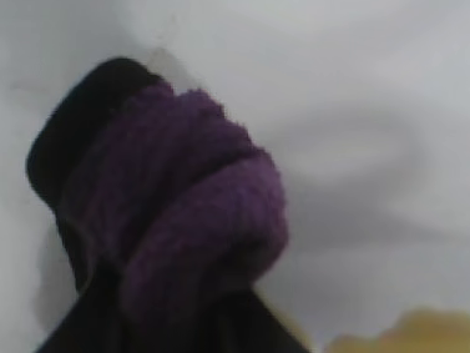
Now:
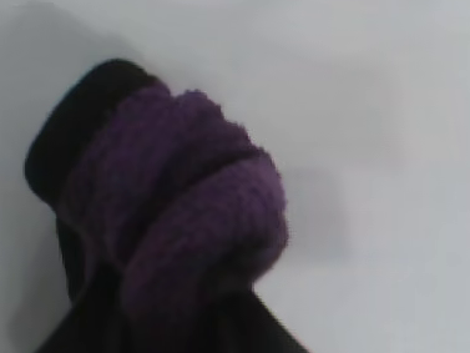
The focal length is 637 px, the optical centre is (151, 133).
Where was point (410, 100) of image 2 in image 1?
out of view
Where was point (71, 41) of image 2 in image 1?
out of view
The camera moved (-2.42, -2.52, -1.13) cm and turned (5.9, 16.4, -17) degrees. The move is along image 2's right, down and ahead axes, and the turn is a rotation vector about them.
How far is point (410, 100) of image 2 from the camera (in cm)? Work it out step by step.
In image 1: out of view, so can't triangulate
Estimated depth ~ 16.7 cm
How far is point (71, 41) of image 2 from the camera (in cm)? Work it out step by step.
In image 1: out of view, so can't triangulate
Estimated depth ~ 17.2 cm
